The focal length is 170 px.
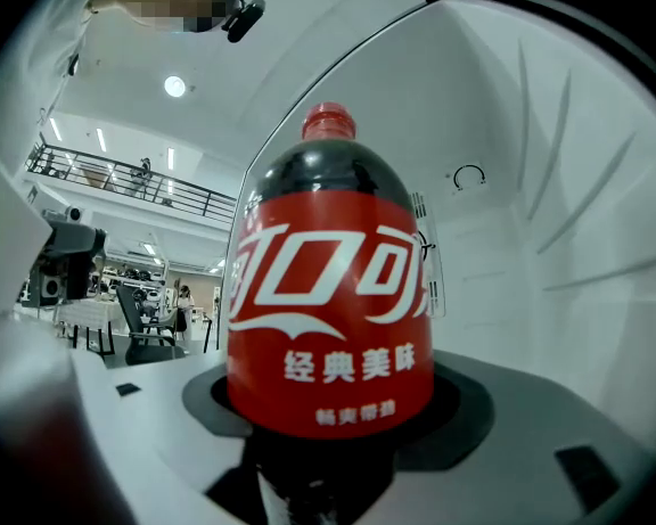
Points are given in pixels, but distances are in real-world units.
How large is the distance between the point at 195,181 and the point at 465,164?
16.403 ft

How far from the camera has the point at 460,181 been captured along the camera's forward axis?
0.209m

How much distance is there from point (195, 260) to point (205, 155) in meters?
3.011

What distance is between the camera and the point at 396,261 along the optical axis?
6.2 centimetres

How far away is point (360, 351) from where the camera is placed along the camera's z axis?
0.051m

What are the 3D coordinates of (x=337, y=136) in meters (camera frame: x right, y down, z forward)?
(0.005, -0.071, 0.084)

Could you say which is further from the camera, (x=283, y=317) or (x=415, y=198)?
(x=415, y=198)

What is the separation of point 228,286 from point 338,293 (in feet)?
0.823

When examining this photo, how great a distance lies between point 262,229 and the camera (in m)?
0.062

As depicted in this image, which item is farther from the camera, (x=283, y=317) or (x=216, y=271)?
(x=216, y=271)

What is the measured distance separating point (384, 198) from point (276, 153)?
0.260 metres

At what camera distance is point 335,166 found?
65 mm

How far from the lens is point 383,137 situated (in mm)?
204

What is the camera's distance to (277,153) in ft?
0.811

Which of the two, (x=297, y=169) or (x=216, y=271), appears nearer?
(x=297, y=169)

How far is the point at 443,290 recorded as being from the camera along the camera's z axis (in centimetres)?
21.8

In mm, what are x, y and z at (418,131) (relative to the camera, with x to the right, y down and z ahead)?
(123, -180, 184)

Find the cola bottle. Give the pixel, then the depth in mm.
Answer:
[330,304], 53 mm
